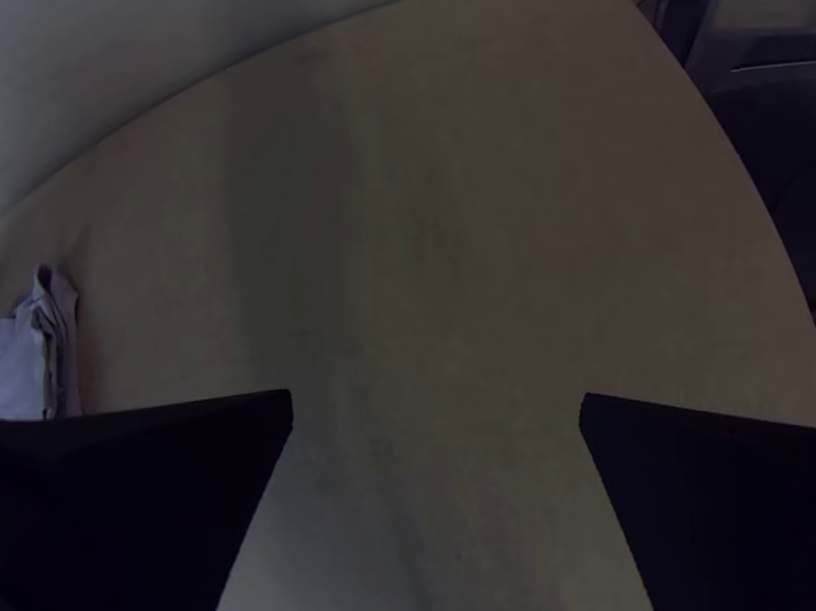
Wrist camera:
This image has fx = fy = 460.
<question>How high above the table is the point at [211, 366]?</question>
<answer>0.0 inches</answer>
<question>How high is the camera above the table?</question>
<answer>11.3 inches</answer>
